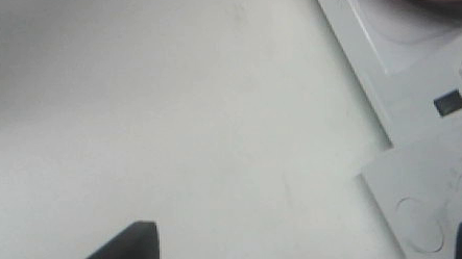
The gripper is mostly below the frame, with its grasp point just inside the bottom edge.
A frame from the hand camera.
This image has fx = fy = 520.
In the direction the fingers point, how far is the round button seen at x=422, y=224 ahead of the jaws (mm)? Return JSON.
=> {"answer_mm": 161}
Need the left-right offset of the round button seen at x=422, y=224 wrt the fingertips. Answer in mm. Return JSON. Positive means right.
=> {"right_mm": 69}
